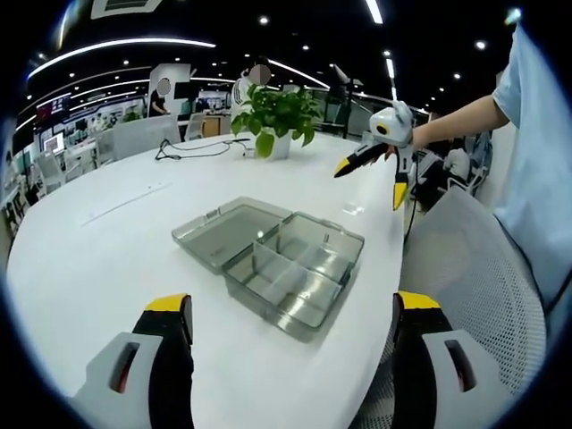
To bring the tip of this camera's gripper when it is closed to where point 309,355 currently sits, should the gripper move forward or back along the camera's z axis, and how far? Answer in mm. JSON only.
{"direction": "forward", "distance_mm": 33}

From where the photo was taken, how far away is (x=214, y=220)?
0.288 meters

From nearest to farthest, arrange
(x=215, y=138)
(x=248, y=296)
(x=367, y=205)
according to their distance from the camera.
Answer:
(x=248, y=296), (x=367, y=205), (x=215, y=138)

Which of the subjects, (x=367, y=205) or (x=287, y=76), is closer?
(x=367, y=205)

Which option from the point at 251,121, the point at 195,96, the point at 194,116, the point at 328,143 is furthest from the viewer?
the point at 195,96

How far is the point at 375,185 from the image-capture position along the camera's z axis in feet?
2.012

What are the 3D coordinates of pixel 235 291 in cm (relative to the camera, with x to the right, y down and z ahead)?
(-6.1, 8.6, 18.8)

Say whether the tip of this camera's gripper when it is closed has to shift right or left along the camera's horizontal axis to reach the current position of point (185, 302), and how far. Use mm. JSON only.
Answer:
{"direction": "left", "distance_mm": 62}

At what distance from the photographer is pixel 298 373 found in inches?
5.13

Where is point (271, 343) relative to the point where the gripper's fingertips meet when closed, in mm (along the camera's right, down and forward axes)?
(-23, 74, 41)

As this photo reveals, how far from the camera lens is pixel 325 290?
0.225 m

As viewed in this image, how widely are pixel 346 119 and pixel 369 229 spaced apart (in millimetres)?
1933

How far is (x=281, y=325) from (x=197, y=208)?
0.936 feet

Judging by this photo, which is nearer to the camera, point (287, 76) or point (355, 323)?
point (355, 323)

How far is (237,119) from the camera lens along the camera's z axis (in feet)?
1.999

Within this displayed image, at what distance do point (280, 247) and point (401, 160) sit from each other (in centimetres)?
26.4

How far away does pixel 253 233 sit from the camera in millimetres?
269

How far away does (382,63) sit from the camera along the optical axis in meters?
3.121

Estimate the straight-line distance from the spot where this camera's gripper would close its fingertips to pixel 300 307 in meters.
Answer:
0.099

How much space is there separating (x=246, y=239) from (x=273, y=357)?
15.8 centimetres

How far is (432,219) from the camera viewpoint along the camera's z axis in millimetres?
299

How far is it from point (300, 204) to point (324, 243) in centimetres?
15.4

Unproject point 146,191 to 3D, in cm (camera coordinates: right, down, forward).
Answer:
(-38.5, -5.7, 39.2)

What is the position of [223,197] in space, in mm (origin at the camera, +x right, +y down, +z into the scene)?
(-151, -34, 406)

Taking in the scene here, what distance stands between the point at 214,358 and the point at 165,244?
7.80 inches

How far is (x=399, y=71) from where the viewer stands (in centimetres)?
316.0

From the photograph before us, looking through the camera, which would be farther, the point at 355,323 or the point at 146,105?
the point at 146,105
